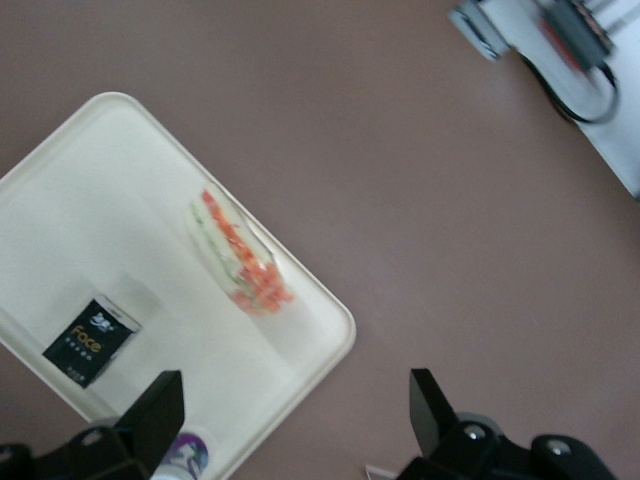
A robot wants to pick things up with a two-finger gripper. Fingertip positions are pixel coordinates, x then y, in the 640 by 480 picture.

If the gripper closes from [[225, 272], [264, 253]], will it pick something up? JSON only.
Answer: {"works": false, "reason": "too_narrow"}

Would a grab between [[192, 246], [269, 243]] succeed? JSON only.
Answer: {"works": false, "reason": "slips"}

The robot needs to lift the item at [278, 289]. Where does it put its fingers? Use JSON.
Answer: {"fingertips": [[208, 273], [266, 232]]}

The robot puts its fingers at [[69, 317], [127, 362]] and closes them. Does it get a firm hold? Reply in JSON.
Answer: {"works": true}

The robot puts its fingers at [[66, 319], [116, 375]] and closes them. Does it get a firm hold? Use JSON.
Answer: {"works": true}

